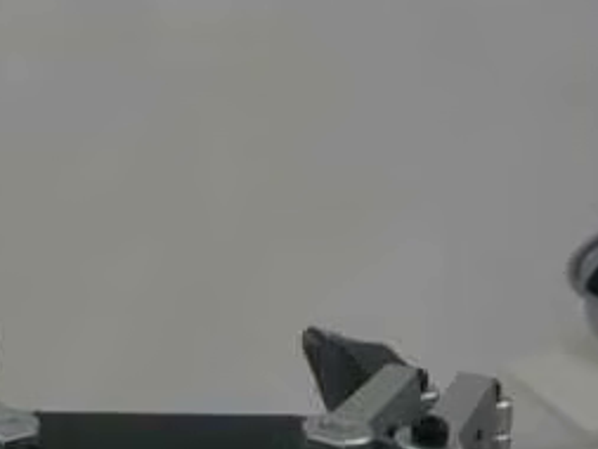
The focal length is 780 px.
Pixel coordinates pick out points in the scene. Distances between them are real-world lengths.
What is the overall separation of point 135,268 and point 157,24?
0.202m

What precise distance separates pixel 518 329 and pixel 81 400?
357mm

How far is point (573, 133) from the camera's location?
26.21 inches

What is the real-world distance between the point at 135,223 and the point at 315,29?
0.704 ft

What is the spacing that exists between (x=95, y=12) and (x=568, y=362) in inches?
17.21

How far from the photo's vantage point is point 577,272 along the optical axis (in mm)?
420

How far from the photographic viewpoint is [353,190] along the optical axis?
653 millimetres

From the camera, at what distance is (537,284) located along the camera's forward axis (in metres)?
0.678

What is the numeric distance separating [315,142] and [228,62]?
3.78 inches

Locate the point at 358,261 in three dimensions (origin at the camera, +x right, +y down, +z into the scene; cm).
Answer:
(4.3, 2.8, 65.9)

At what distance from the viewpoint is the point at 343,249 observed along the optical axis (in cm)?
65.8

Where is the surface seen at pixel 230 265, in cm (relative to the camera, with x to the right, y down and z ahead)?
(-5.8, 3.4, 64.9)

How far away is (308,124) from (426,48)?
110mm

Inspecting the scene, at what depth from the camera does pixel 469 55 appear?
65.2 centimetres

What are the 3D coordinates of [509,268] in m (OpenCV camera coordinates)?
(0.159, 0.033, 0.673)

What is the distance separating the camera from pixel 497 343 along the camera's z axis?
679 mm

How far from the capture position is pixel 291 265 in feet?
2.147

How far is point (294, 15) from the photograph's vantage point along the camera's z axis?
635mm
